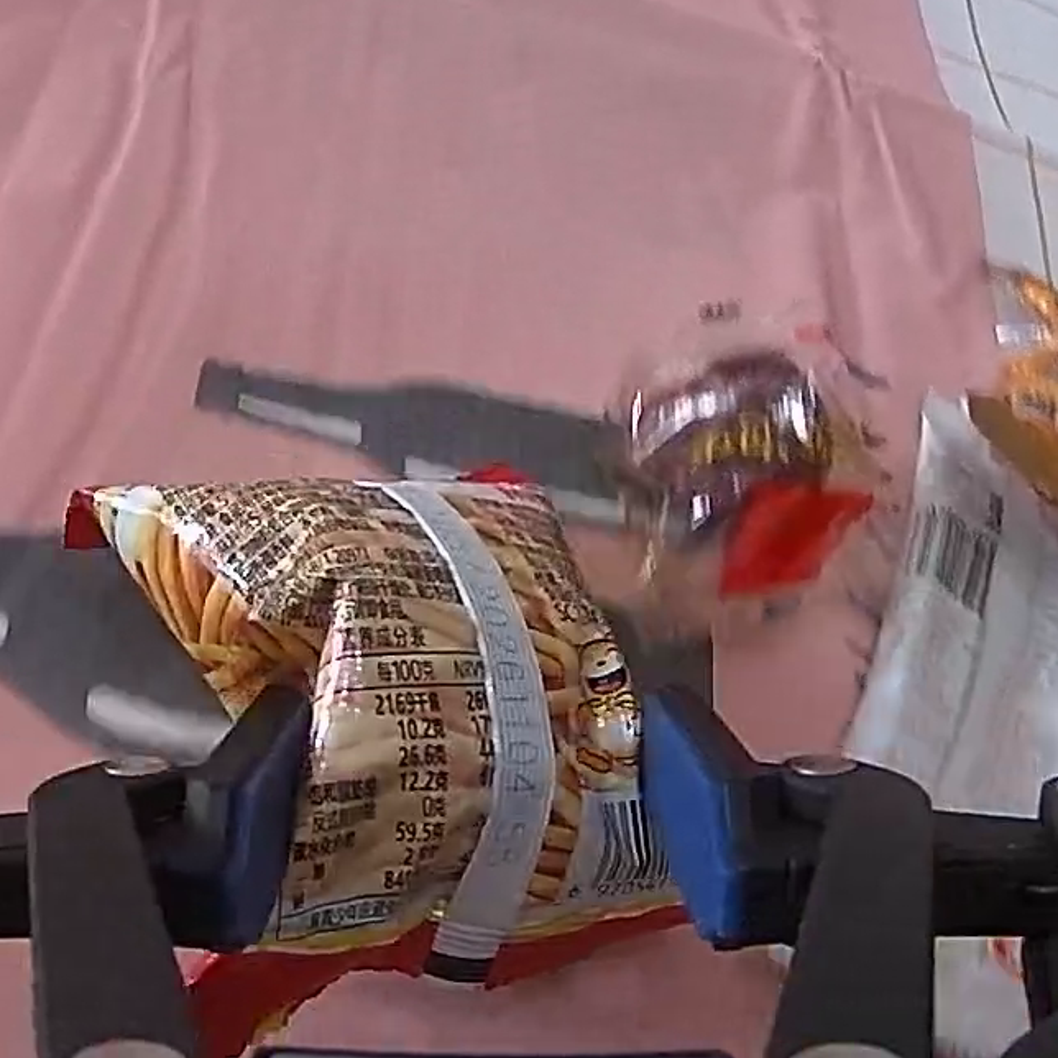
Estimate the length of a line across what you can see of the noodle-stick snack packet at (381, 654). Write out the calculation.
True span ≈ 6.2 cm
Endpoints: (307, 480), (504, 941)
Span in the image = √((504 − 307)² + (941 − 480)²) = 501 px
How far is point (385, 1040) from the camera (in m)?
0.169
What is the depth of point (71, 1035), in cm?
6.3
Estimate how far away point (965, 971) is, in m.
0.191
